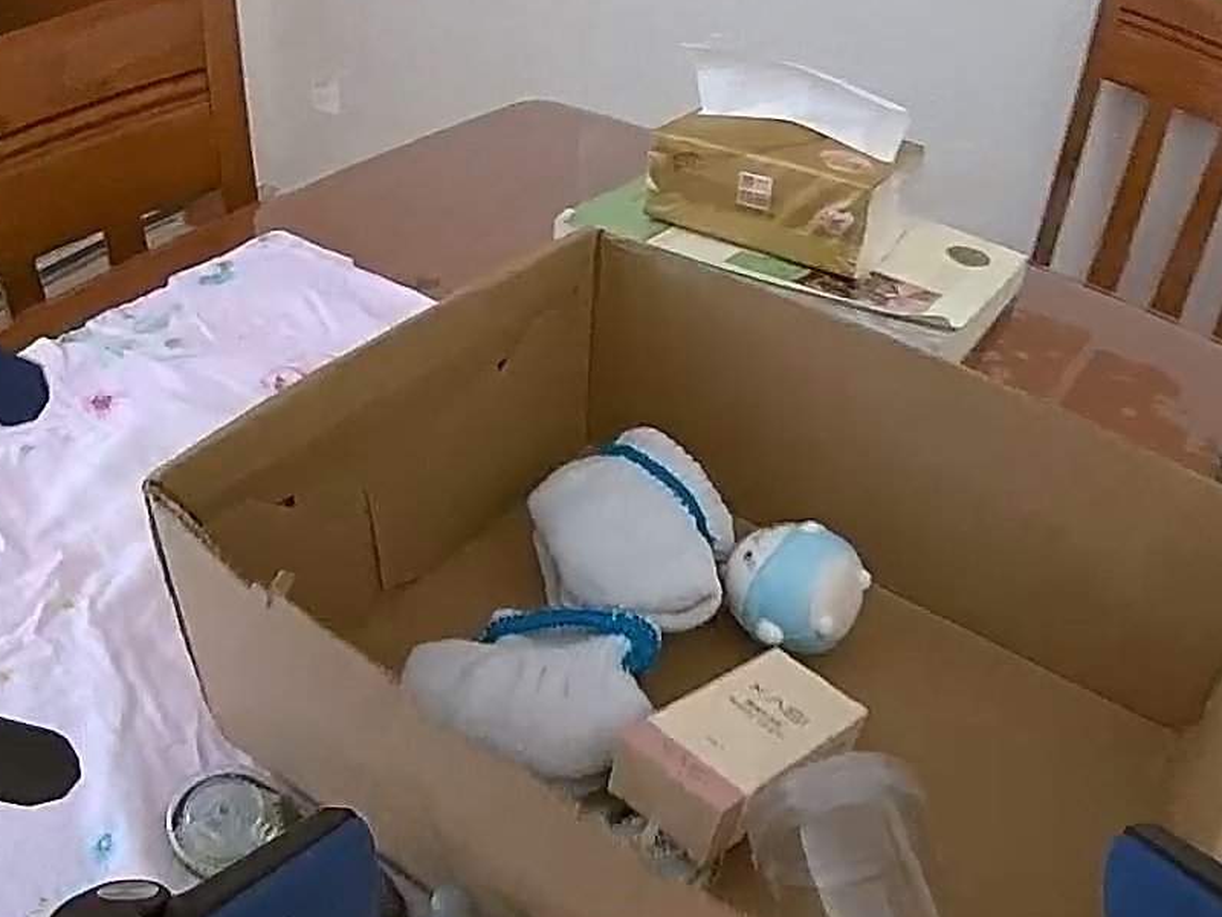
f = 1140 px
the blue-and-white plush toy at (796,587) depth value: 15.2 inches
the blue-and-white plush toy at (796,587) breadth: 1.9 inches
